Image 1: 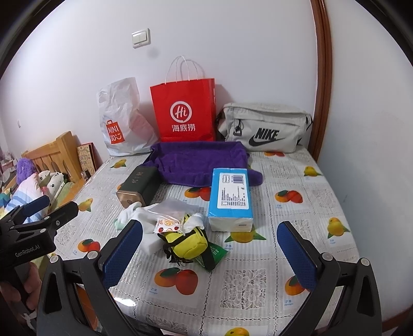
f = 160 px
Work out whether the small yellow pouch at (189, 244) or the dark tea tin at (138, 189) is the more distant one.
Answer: the dark tea tin
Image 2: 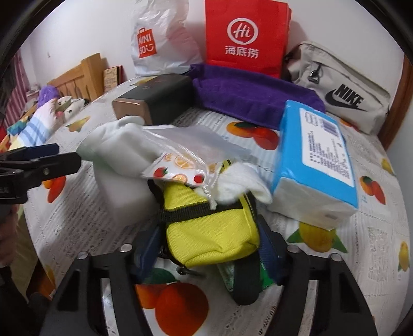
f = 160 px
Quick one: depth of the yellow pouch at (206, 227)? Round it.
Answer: 0.10 metres
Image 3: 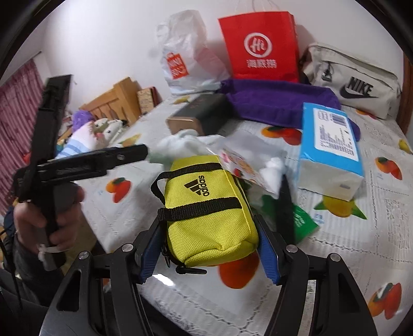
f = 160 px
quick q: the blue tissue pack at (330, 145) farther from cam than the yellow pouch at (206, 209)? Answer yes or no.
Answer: yes
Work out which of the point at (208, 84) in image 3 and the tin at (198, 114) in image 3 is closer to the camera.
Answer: the tin at (198, 114) in image 3
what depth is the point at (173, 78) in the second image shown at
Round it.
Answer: 0.23 metres
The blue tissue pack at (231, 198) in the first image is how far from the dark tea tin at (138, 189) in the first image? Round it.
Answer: 0.22 metres
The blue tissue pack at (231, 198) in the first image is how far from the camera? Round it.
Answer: 0.33 metres
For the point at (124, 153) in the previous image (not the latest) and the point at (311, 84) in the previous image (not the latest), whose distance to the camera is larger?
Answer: the point at (311, 84) in the previous image (not the latest)
